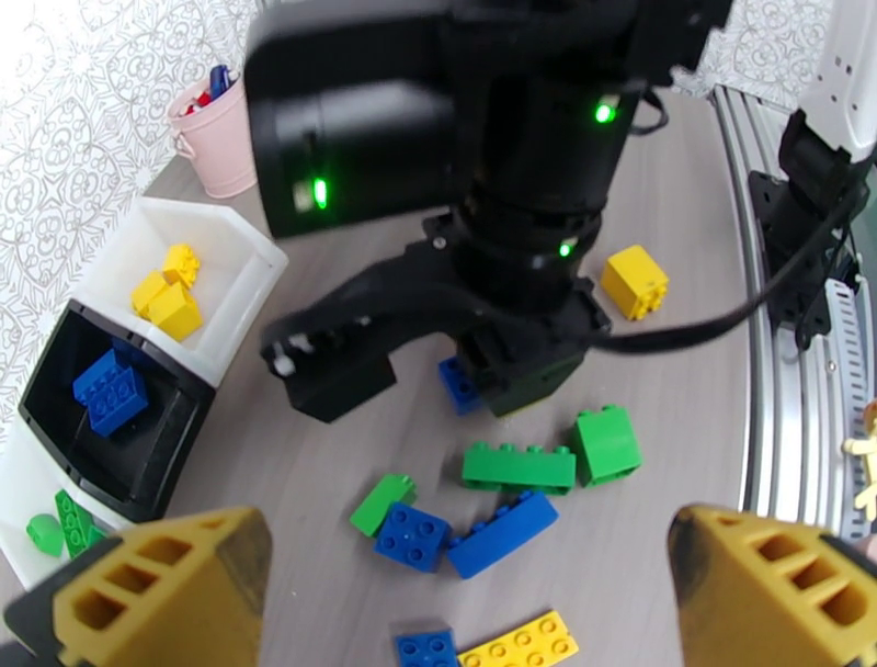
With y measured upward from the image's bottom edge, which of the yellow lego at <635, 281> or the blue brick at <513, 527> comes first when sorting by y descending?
the yellow lego
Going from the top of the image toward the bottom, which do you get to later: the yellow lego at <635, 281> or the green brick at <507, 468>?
the green brick
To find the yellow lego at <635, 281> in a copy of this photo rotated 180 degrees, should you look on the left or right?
left
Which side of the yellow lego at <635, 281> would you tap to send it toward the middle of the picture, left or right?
right
